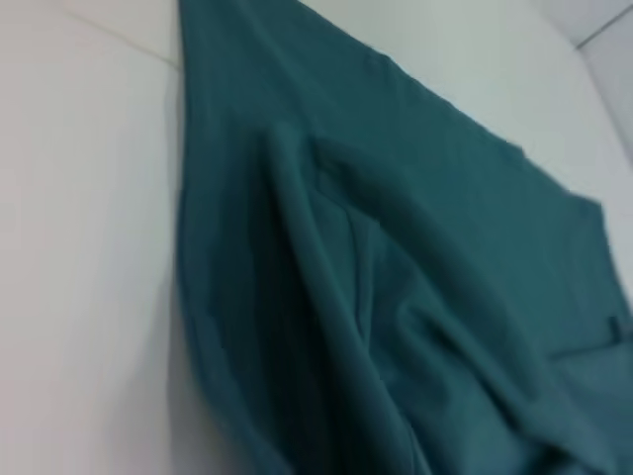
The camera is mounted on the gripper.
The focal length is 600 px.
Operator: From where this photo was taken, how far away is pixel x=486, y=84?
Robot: Around 0.64 m
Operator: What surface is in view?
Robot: It is a smooth, pale, off-white surface.
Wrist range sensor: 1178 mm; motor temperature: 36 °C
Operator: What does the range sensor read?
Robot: The wrist range sensor reads 1178 mm.
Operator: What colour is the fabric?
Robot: Dark teal
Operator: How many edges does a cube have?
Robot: A cube has 12 edges.
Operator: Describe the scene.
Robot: A piece of dark teal fabric, possibly a garment, lies on a pale, smooth surface. Part of it is bunched up into folds towards the bottom of the view. The image is somewhat blurry.
